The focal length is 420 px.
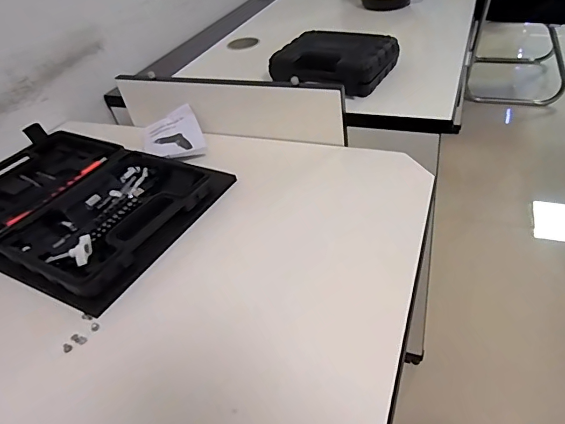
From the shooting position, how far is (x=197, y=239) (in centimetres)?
57.5

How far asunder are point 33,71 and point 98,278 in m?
0.501

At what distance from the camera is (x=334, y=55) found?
2.336 ft

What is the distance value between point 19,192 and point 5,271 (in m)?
0.135

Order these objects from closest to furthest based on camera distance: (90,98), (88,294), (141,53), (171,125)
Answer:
1. (88,294)
2. (171,125)
3. (90,98)
4. (141,53)

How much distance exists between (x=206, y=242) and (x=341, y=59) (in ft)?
1.256

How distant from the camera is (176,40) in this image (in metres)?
1.109

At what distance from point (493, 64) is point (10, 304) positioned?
240.1 cm

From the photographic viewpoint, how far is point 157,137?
0.696 meters

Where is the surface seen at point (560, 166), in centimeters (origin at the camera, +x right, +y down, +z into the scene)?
(118.4, -19.2, 165.9)

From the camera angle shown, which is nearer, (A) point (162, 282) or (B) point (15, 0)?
(A) point (162, 282)

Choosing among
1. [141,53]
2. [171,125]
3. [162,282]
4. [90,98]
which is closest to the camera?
[162,282]

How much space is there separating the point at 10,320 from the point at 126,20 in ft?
2.417

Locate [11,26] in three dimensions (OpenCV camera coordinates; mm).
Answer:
(-458, -318, 747)

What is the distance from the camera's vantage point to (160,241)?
510 millimetres

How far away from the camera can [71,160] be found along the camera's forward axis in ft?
2.176

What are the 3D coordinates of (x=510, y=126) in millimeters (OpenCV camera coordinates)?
(1072, -402, 1844)

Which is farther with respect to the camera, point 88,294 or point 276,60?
point 276,60

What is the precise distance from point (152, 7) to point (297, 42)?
0.459m

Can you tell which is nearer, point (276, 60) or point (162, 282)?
point (162, 282)

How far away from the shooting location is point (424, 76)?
116.1 cm

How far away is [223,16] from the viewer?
1233mm

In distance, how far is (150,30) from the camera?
3.381 feet
